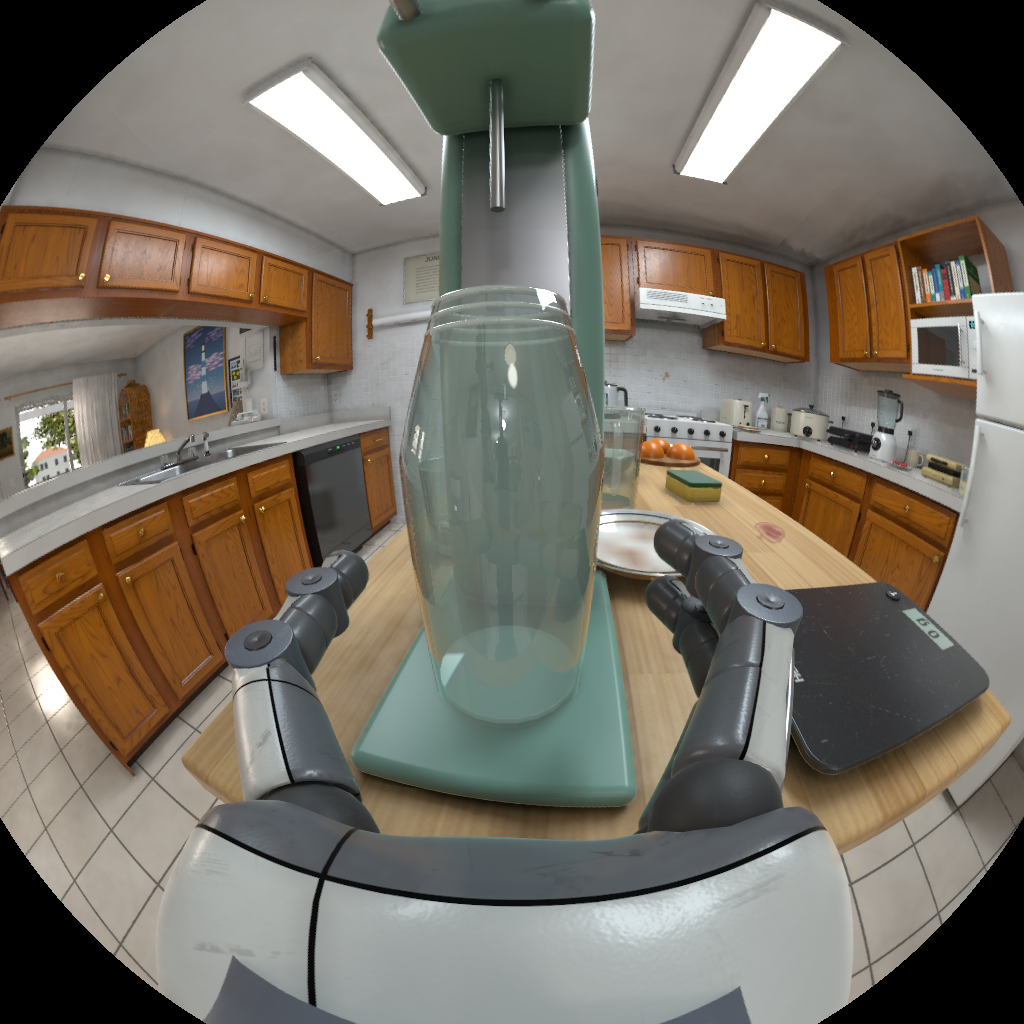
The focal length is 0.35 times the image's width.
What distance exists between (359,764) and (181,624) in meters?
1.457

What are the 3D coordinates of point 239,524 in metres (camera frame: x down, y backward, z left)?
(0.055, -1.257, 1.191)

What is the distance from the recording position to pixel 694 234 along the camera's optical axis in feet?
6.161

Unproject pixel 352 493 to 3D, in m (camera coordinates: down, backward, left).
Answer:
(-0.119, -2.159, 1.027)

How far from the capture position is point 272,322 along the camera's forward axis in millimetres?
1814

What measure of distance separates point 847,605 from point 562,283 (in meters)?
0.317

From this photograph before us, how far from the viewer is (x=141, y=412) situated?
10.218 ft

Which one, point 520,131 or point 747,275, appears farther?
point 747,275

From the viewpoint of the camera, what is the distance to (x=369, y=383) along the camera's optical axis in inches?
102.98

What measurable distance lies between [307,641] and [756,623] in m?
0.107

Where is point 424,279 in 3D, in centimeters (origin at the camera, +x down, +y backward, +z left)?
(-177.2, -228.8, 66.7)

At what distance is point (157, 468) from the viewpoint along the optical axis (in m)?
1.179

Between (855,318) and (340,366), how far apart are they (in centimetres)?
359.1

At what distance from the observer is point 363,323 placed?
2459 mm

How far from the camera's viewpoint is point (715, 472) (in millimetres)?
723

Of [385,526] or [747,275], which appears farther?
[385,526]

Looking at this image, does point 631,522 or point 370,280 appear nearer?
point 631,522

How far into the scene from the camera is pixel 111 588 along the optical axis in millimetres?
619

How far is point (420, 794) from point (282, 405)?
2.746 metres

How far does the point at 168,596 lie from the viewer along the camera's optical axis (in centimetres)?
86.2

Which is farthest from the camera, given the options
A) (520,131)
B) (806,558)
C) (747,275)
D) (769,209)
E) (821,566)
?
(747,275)

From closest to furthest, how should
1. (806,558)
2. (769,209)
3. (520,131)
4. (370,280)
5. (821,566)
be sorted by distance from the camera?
1. (520,131)
2. (821,566)
3. (806,558)
4. (769,209)
5. (370,280)

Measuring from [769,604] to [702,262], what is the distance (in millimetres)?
2605
